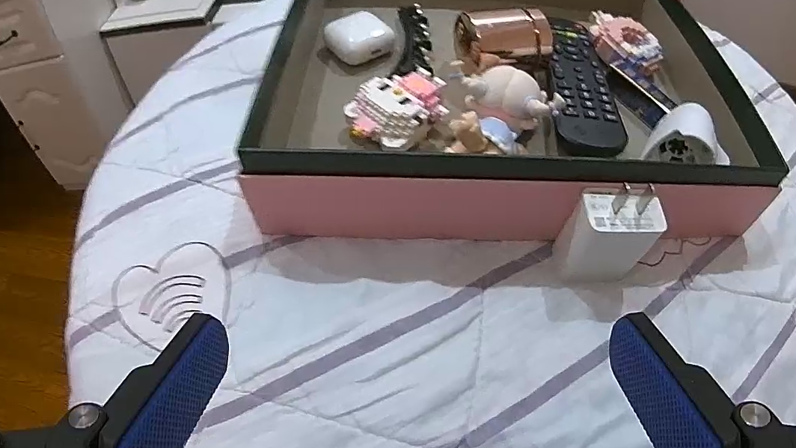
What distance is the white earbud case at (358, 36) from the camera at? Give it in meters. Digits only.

0.293

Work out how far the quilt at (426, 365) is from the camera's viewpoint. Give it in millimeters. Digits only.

185

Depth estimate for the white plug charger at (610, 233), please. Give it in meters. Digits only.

0.181

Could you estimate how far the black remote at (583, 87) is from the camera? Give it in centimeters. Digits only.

27.2

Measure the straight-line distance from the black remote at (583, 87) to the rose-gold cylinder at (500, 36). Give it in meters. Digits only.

0.062

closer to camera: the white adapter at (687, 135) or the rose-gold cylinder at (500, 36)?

white adapter

